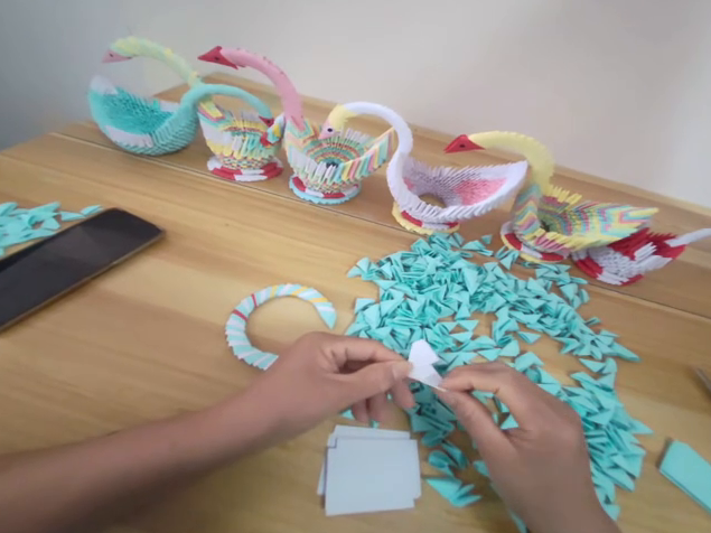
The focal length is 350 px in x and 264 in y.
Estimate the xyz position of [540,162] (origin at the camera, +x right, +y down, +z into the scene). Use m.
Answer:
(0.202, -0.148, 0.352)

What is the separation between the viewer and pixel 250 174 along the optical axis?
47.4 cm

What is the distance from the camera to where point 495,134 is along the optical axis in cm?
33.0

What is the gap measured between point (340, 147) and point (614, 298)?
1.475 feet

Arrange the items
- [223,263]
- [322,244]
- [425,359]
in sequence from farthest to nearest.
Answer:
[322,244]
[223,263]
[425,359]

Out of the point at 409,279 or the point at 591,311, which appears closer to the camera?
the point at 409,279

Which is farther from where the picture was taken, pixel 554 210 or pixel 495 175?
pixel 554 210

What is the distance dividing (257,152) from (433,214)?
9.74 inches

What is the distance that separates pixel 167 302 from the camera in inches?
13.75

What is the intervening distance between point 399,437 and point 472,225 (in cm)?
34.7

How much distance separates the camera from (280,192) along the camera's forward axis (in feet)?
1.546

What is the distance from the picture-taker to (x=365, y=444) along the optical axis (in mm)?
309

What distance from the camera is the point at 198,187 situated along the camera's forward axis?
0.454 meters

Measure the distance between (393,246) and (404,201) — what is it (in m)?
0.077

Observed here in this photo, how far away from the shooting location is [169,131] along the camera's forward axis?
0.414 m

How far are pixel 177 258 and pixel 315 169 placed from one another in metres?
0.198

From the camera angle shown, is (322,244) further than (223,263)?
Yes

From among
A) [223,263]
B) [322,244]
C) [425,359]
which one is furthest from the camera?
[322,244]

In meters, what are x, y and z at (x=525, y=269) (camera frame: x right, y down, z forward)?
(0.224, 0.005, 0.463)

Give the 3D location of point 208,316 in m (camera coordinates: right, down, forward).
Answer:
(-0.133, 0.058, 0.346)

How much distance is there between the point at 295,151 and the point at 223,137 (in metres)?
0.095

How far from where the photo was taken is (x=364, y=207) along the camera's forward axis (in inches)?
19.03

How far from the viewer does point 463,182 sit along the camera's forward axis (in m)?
0.451
